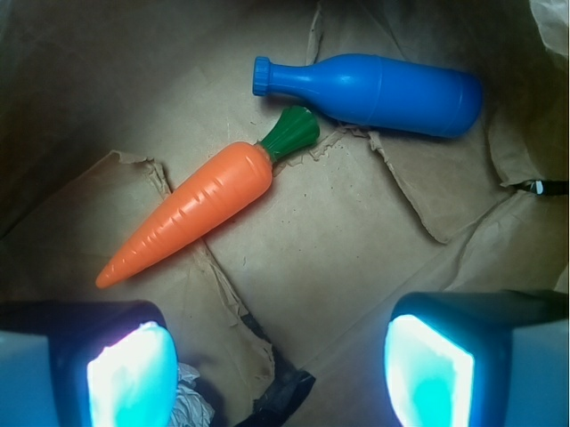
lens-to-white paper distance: 123mm
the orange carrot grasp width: 26mm
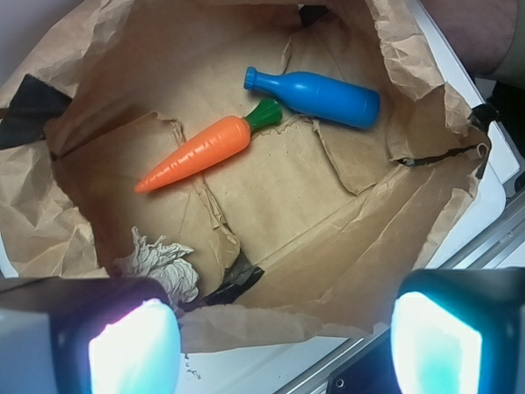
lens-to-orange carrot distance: 221mm
